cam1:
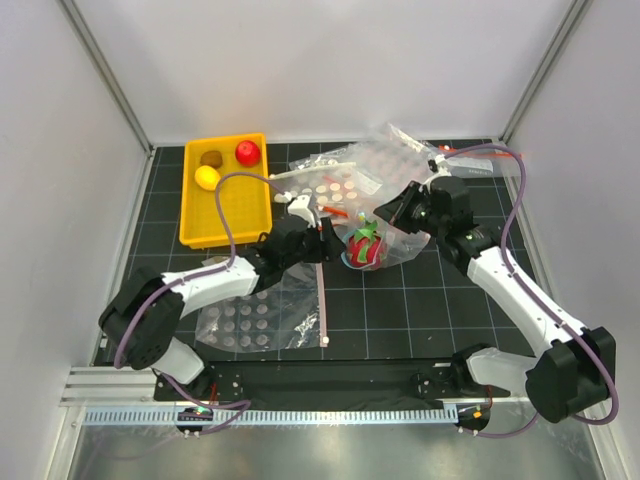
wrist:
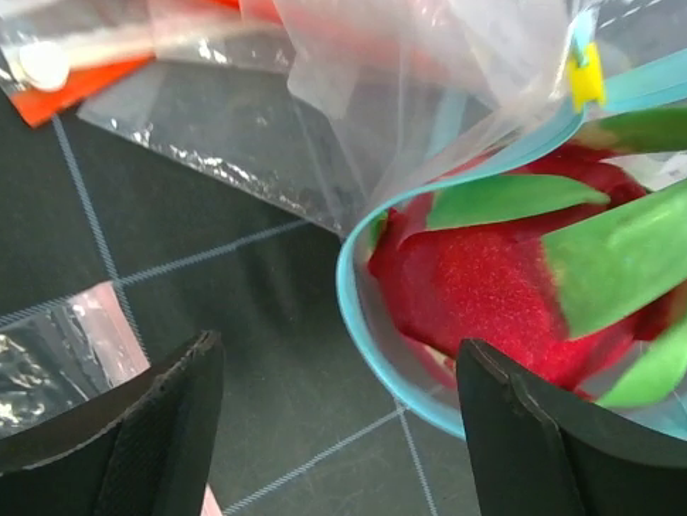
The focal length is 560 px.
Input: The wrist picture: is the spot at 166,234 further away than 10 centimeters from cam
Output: yes
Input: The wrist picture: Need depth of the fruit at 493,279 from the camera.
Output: roughly 17.2 centimeters
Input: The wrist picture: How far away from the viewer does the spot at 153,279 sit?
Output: roughly 23.4 centimeters
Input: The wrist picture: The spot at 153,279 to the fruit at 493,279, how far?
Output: roughly 14.1 centimeters
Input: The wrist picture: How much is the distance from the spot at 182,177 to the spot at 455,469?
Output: roughly 20.8 centimeters
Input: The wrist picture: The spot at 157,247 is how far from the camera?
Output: roughly 23.7 centimeters
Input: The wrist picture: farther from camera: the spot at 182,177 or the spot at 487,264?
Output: the spot at 182,177
